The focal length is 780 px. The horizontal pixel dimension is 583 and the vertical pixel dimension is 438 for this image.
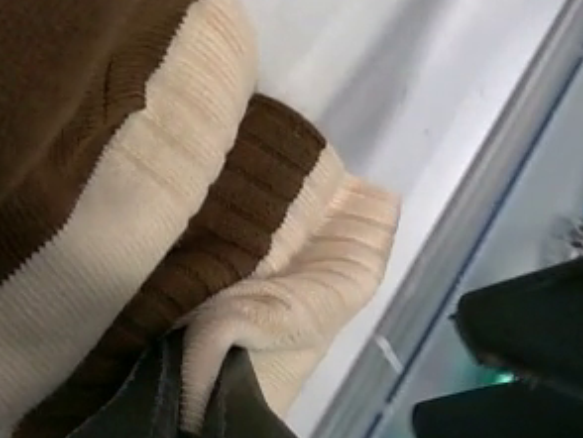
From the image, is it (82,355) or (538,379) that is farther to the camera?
(538,379)

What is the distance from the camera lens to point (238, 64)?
0.441ft

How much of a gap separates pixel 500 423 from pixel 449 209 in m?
0.183

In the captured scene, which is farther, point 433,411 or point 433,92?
point 433,92

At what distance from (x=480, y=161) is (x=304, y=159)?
242mm

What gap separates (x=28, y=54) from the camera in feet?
0.323

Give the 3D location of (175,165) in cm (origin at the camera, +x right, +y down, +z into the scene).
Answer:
(-1.9, -0.9, 12.9)

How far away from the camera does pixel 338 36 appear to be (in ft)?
0.638

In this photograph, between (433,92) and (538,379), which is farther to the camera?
(433,92)

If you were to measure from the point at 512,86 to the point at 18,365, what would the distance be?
1.012ft

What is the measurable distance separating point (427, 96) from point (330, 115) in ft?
0.239

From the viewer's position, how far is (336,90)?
20.6 cm

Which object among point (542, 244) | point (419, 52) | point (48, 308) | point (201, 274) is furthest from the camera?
point (542, 244)

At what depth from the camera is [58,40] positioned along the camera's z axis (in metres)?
0.101

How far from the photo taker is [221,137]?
0.135 m

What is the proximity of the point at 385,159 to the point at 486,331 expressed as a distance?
117 millimetres

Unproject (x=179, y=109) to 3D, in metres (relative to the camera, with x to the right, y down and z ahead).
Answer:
(-0.018, -0.018, 0.127)

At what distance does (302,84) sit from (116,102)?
0.078 metres

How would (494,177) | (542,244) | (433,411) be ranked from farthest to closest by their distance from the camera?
(542,244), (494,177), (433,411)

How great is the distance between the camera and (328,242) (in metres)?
0.160

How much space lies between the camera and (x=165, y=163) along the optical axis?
0.127 m

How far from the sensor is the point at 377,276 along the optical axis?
16.3cm

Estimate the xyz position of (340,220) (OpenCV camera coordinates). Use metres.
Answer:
(0.010, 0.001, 0.164)
